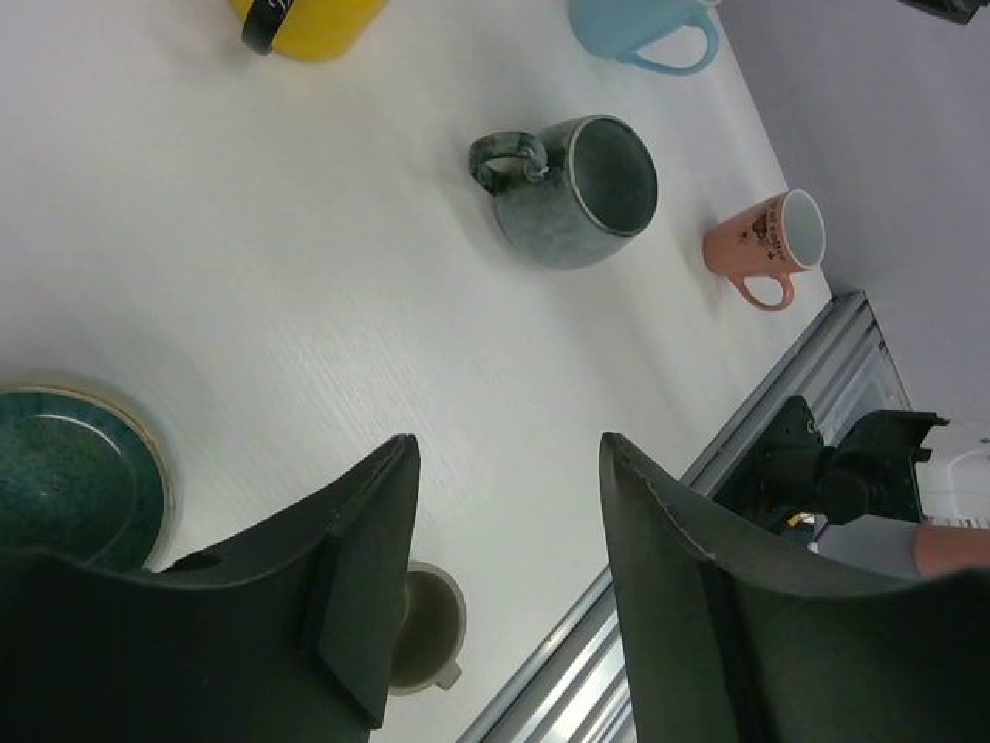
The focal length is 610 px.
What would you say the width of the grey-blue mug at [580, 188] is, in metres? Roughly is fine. 0.11m
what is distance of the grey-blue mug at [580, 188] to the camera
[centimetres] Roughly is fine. 38cm
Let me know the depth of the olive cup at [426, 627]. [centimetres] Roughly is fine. 35cm
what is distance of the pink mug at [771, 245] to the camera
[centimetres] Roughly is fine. 50cm
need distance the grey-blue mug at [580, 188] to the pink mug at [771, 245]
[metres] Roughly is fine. 0.21m
